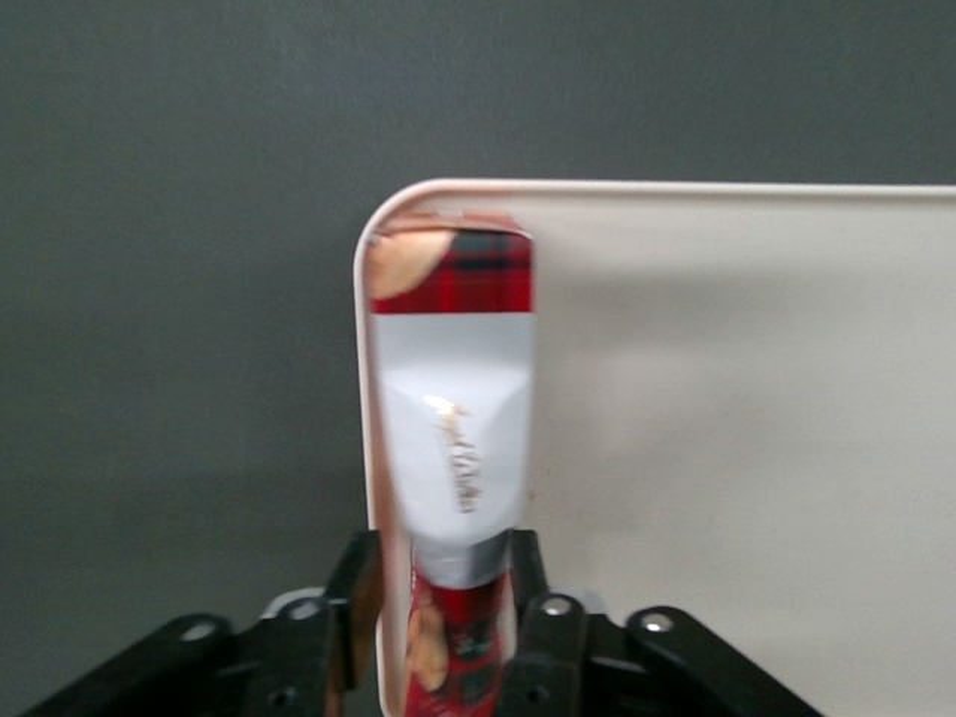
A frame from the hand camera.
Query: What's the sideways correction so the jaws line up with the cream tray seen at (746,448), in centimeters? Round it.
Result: right: 10 centimeters
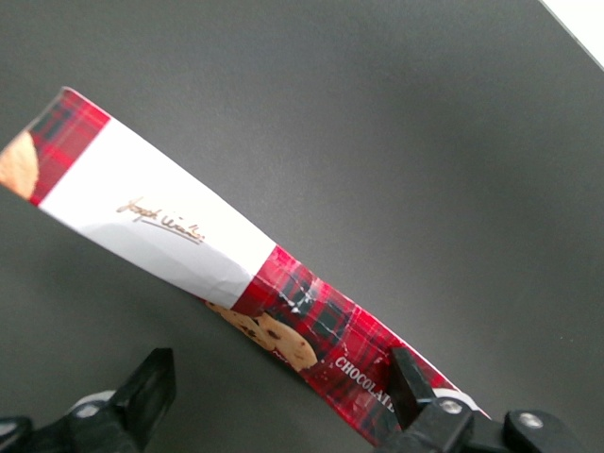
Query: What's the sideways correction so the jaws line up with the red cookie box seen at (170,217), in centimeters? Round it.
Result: left: 3 centimeters
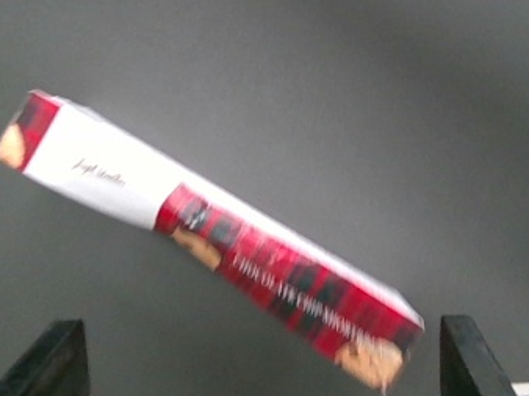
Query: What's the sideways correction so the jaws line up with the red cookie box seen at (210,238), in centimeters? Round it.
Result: left: 4 centimeters
